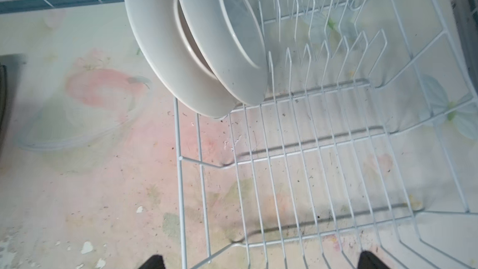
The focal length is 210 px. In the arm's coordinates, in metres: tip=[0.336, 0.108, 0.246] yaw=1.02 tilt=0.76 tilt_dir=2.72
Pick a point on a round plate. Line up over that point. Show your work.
Round plate: pixel (218, 11)
Where the gripper would land: (275, 224)
Offset right in the picture ≈ -0.052 m
Offset up in the picture ≈ 0.211 m
Picture right, in the arm's axes = (cos(yaw), sin(yaw)) = (cos(1.02), sin(1.02)) = (0.523, 0.852)
Picture up, in the arm's axes = (-sin(yaw), cos(yaw)) = (-0.852, 0.523)
Move = offset right × picture right + offset up × picture up = -0.052 × (0.523, 0.852) + 0.211 × (-0.852, 0.523) = (-0.207, 0.066) m
Goal = tip + move = (0.336, 0.108) + (-0.207, 0.066) = (0.129, 0.174) m
Distance to move = √((-0.207)² + 0.066²) = 0.217 m
Lined up before the move (within 0.02 m)? 0.217 ≥ 0.02, so no
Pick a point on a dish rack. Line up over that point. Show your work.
Dish rack: pixel (328, 194)
Where the gripper would land: (275, 224)
Offset right in the picture ≈ 0.081 m
Offset up in the picture ≈ 0.043 m
Picture right, in the arm's axes = (cos(yaw), sin(yaw)) = (cos(1.02), sin(1.02)) = (0.523, 0.852)
Picture up, in the arm's axes = (-sin(yaw), cos(yaw)) = (-0.852, 0.523)
Move = offset right × picture right + offset up × picture up = 0.081 × (0.523, 0.852) + 0.043 × (-0.852, 0.523) = (0.006, 0.092) m
Goal = tip + move = (0.336, 0.108) + (0.006, 0.092) = (0.342, 0.200) m
Distance to move = √(0.006² + 0.092²) = 0.092 m
Lined up before the move (within 0.02 m)? 0.092 ≥ 0.02, so no
